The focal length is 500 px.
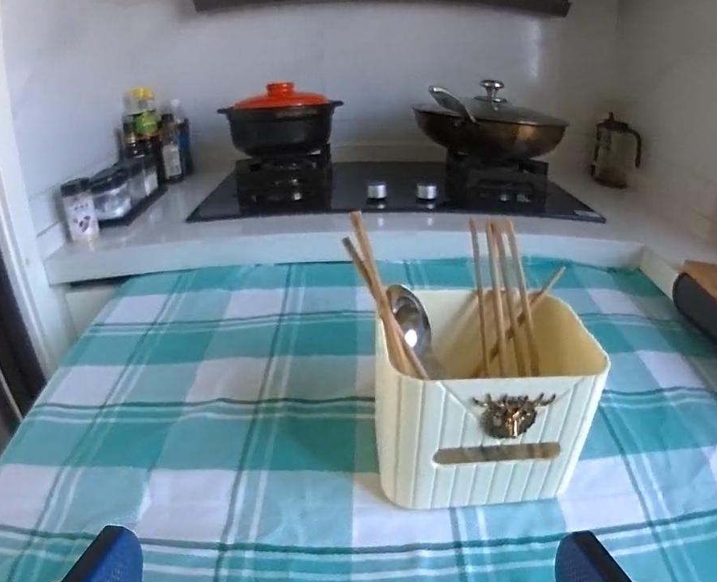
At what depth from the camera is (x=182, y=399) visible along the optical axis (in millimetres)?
477

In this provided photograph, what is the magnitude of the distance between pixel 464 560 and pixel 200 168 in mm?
1182

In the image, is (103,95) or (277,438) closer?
(277,438)

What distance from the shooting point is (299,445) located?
416 mm

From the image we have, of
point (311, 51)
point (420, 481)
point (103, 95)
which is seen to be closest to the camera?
point (420, 481)

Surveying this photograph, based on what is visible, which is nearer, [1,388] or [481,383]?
[481,383]

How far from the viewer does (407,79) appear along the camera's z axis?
3.885ft

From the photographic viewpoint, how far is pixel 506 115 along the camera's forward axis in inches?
34.11

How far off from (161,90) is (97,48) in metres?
0.253

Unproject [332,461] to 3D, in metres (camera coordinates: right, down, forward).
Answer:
(-0.022, 0.143, 0.400)

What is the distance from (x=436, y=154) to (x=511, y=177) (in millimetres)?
338

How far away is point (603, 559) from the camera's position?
8.5cm

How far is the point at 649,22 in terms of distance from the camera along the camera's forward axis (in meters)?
0.940

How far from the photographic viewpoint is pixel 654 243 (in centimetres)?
76.0

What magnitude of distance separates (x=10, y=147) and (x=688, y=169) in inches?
50.10

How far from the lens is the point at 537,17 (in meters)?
1.101

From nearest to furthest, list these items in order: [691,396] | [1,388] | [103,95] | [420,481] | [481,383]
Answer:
[481,383] → [420,481] → [691,396] → [1,388] → [103,95]

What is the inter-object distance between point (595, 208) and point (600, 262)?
223 mm

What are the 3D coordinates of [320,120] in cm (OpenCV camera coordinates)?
(-7.1, -34.0, 94.2)

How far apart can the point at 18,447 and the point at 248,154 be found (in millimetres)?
709

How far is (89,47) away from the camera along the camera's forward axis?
0.871 m

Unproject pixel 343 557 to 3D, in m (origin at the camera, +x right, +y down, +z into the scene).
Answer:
(-0.010, 0.185, 0.312)

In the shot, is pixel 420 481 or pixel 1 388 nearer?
pixel 420 481
